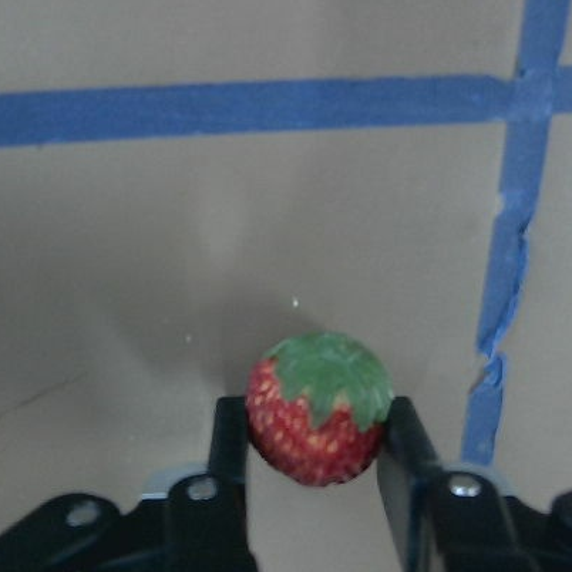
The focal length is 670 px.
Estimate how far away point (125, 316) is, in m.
0.145
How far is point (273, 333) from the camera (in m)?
0.153
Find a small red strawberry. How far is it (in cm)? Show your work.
Pixel: (318, 390)
Edge pixels: (296, 479), (335, 333)
Apparent span = √((335 − 296)² + (479 − 333)²) = 151 px
Real span ≈ 3.3 cm
Depth = focal length × real span / apparent span = 670 × 3.3 / 151 = 14.6 cm
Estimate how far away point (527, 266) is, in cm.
15.6
